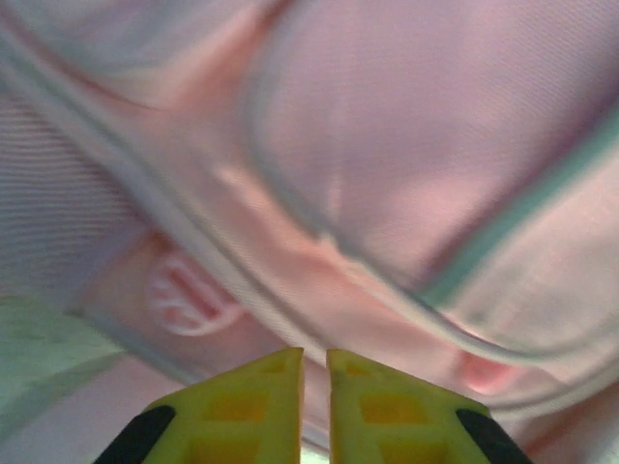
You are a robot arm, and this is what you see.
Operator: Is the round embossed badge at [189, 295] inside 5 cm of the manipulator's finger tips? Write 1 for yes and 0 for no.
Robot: 0
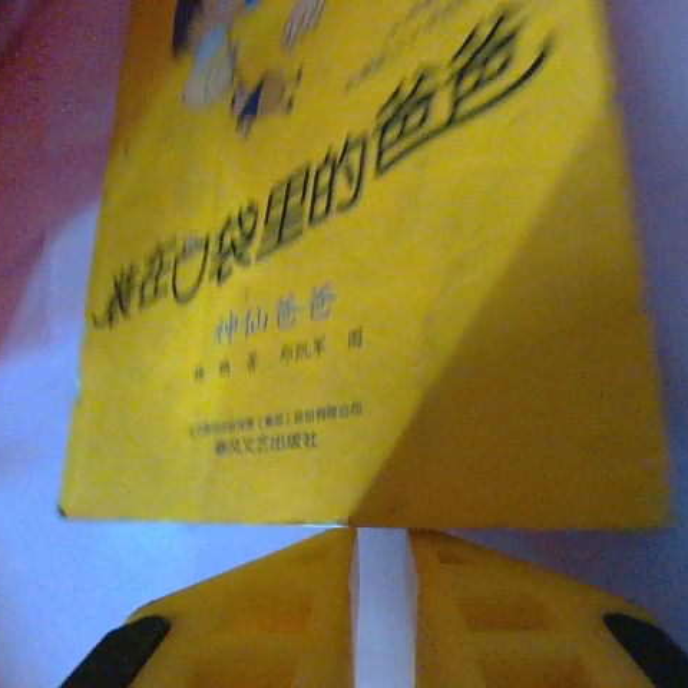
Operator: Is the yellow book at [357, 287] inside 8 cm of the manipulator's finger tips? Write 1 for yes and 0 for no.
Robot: 1
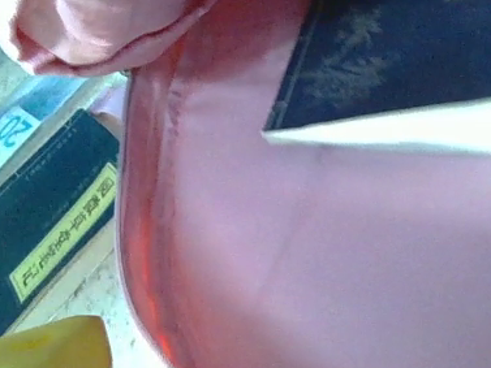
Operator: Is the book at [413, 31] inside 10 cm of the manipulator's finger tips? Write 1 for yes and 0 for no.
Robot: 0
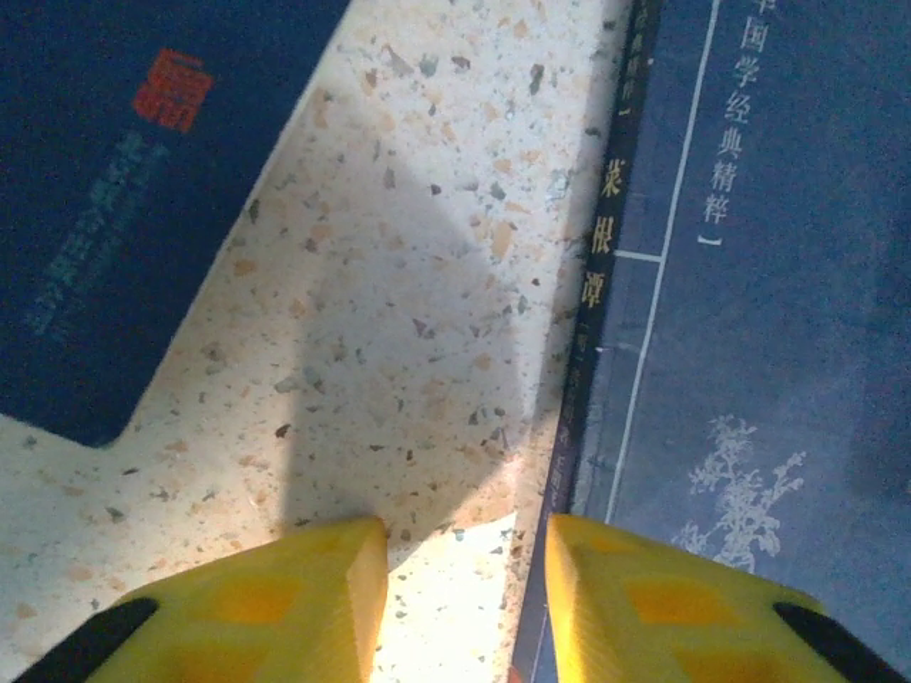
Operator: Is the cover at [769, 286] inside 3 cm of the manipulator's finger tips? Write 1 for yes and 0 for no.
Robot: 0
